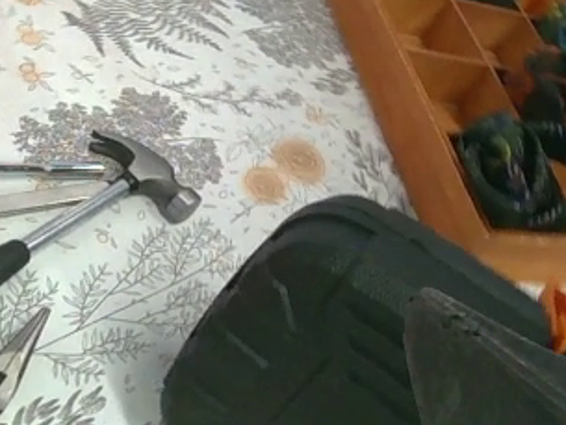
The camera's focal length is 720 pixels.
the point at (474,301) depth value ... 268 millimeters
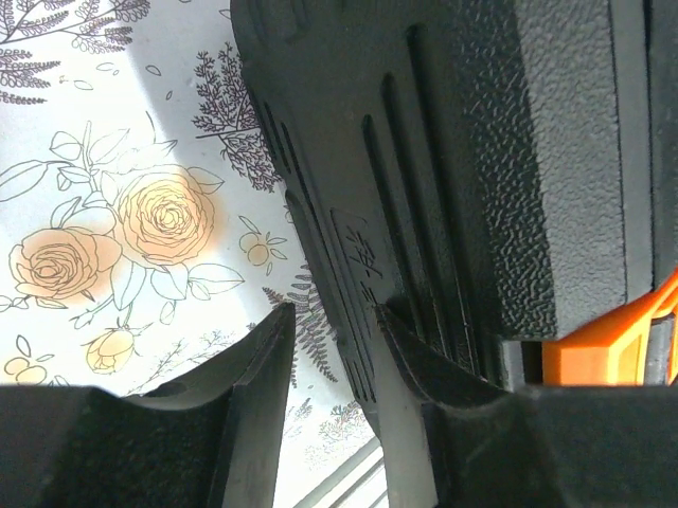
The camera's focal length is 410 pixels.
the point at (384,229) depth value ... 119 millimeters
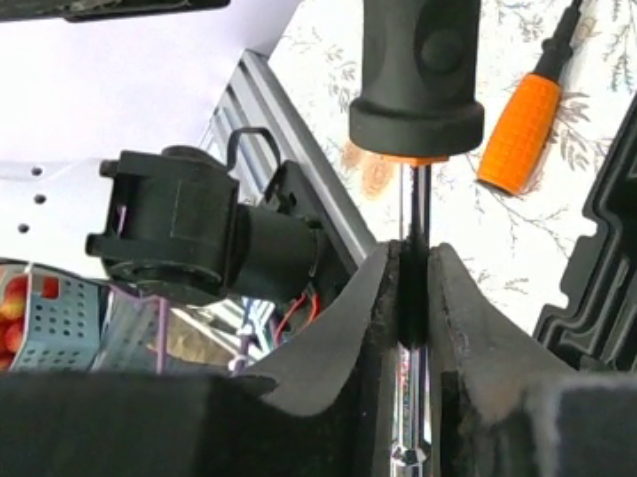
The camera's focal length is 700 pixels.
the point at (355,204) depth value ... 491 millimeters
